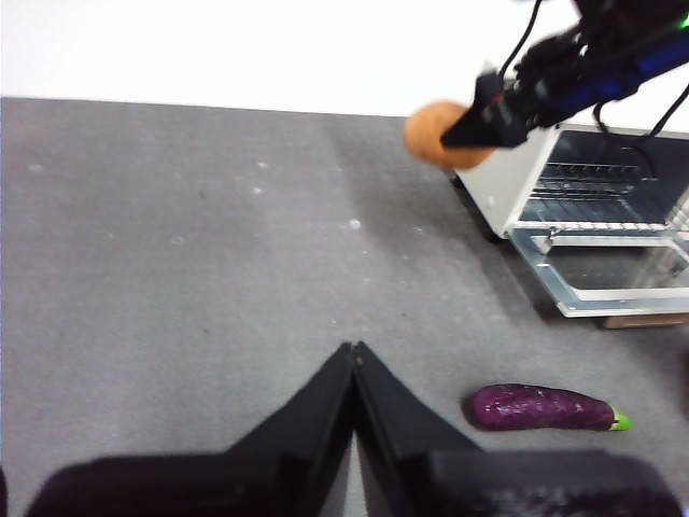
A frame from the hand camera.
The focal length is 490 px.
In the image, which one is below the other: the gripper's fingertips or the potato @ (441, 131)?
the gripper's fingertips
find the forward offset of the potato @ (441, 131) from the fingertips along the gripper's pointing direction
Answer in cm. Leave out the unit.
39.1
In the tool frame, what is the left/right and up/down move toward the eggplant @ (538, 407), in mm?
right by 171 / down by 217
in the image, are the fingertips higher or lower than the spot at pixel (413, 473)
higher
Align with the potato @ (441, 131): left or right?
right
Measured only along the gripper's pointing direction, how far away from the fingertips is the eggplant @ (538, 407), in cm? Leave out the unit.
27.3
